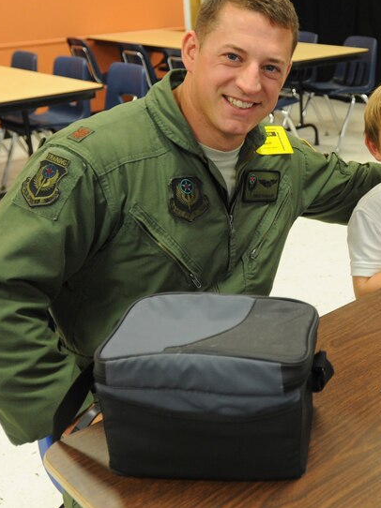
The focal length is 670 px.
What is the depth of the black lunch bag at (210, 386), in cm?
79.4
